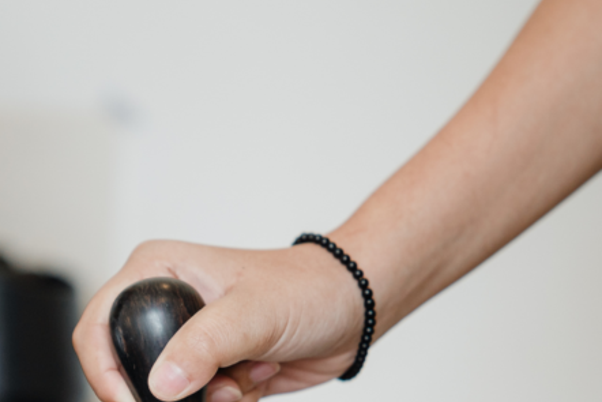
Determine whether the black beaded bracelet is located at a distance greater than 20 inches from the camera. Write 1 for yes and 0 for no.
1
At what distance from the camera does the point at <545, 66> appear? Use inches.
32.2 inches.
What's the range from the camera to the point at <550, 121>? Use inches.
32.2 inches.
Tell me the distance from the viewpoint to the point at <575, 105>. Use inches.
32.2 inches.
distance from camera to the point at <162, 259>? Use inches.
29.0 inches.
